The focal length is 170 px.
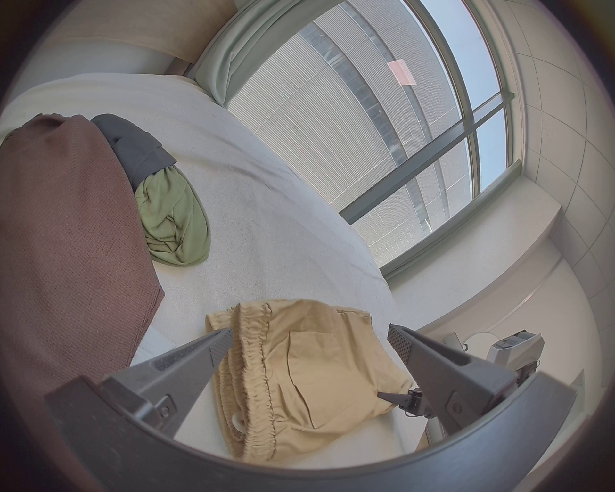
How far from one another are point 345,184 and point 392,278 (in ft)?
4.417

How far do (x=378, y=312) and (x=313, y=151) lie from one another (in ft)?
3.617

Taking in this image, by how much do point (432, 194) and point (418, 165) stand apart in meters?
0.446

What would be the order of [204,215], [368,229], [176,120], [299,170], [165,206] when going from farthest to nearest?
[368,229]
[299,170]
[176,120]
[204,215]
[165,206]

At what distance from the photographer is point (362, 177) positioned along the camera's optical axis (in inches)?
52.58

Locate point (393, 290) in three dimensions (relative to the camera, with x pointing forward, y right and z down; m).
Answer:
(1.897, 1.078, 0.542)

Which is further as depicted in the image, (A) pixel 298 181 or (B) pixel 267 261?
(A) pixel 298 181

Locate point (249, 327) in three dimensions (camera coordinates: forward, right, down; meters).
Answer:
(0.145, -0.056, 0.078)

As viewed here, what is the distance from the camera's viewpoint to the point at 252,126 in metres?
0.886

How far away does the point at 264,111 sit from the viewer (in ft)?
2.735

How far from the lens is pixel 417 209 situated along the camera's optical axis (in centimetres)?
151.5

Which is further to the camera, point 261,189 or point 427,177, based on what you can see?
point 427,177

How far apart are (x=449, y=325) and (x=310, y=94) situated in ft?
9.095

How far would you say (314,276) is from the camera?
40.6 cm

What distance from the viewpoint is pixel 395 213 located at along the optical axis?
151.8 centimetres

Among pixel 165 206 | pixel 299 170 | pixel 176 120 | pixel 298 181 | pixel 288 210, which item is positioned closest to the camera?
pixel 165 206

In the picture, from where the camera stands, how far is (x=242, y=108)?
78.9cm

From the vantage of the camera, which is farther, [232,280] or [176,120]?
[176,120]

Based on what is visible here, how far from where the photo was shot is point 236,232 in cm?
28.1

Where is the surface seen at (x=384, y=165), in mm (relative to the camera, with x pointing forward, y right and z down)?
(1272, 670, -707)

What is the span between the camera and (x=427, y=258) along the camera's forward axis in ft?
5.762

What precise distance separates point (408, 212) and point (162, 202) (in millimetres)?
1861

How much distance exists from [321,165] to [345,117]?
391 millimetres
